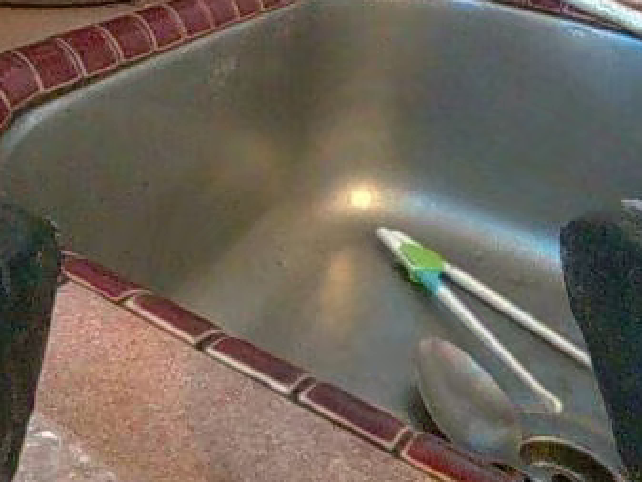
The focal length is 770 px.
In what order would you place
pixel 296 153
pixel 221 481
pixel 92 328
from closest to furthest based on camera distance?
pixel 221 481 → pixel 92 328 → pixel 296 153

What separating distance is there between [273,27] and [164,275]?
0.408 ft

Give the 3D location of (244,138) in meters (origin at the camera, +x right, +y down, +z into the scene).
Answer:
(-0.036, -0.049, 0.361)

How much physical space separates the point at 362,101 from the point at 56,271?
1.120ft

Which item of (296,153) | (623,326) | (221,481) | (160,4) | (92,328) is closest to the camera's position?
(623,326)

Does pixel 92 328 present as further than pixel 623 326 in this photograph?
Yes

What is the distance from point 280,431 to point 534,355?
288 mm

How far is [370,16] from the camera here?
0.402 m

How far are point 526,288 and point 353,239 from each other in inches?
3.80

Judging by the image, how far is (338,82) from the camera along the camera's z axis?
406 mm

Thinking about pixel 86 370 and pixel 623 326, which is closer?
pixel 623 326

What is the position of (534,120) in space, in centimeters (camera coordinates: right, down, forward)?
(11.2, -6.4, 41.6)

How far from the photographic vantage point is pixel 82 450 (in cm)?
11.7

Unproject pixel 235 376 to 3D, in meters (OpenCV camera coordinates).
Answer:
(-0.015, 0.023, 0.134)

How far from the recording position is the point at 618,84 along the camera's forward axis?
1.274 feet

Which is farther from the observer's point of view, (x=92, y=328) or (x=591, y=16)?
(x=591, y=16)

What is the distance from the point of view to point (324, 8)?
386 mm

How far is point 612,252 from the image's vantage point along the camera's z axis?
3.70 inches

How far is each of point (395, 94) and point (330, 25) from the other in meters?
0.056

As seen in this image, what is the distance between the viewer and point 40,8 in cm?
27.3

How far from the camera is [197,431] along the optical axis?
12.3 centimetres

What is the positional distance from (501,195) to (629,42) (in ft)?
0.341

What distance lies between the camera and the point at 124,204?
0.290 metres
